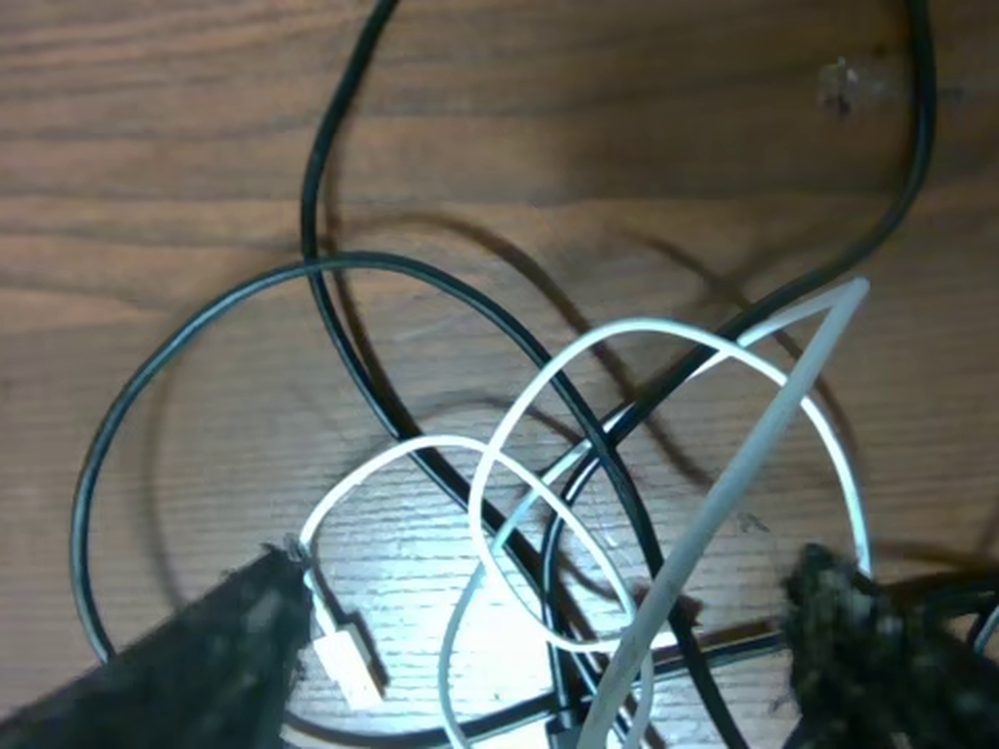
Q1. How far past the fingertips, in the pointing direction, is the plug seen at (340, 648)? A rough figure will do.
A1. 86 mm.

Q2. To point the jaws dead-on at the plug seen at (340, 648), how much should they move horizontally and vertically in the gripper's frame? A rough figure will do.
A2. Left by 61 mm, down by 98 mm.

